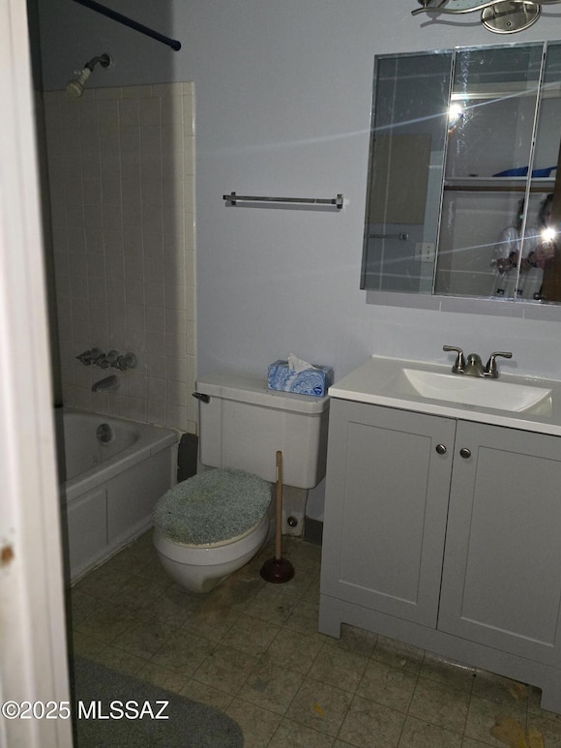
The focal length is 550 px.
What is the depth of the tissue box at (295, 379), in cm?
210.7
